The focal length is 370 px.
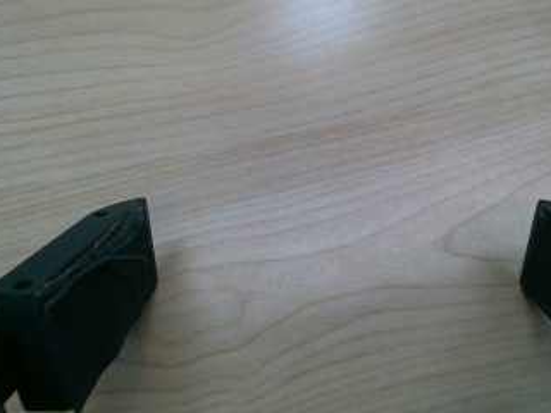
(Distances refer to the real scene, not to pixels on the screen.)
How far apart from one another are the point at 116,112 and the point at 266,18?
6.2 cm

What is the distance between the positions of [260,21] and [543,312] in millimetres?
124

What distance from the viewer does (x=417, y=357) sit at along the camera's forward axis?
8.5 centimetres

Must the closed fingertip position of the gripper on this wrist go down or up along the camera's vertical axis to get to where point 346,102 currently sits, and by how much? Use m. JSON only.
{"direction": "up", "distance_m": 0.039}

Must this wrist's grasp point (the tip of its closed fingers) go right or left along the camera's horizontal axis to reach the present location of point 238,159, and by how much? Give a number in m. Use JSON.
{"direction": "left", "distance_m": 0.028}

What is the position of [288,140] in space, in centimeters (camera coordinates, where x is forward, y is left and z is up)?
(11.2, -0.4, 2.0)

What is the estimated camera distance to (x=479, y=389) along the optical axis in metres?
0.08

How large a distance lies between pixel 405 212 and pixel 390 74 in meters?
0.05

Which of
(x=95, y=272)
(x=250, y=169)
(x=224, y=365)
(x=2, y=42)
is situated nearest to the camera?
(x=95, y=272)

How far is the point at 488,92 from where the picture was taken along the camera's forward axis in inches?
4.53

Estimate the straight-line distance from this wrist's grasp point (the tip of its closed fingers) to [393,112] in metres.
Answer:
0.04

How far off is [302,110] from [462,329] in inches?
2.98

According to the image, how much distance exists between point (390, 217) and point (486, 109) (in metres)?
0.05

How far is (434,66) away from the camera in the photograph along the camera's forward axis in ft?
0.40

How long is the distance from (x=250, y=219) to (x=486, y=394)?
0.231ft

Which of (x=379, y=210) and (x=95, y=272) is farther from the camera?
(x=379, y=210)

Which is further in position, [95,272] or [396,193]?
[396,193]

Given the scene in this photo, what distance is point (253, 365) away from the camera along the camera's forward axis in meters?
0.09

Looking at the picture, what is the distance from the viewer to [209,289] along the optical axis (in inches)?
3.74

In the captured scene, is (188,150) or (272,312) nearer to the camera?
(272,312)

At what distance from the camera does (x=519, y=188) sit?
10.1 centimetres

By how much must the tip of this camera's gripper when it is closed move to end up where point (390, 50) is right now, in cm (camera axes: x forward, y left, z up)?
(1.3, -2.2, 6.0)

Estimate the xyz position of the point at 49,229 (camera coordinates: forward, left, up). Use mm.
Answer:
(104, 61, -6)

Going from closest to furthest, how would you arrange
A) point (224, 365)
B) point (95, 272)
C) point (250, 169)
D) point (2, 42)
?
1. point (95, 272)
2. point (224, 365)
3. point (250, 169)
4. point (2, 42)

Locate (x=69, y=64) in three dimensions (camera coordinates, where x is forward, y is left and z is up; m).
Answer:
(0.129, 0.069, 0.048)

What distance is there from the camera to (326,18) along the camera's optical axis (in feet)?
0.43

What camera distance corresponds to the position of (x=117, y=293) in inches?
2.89
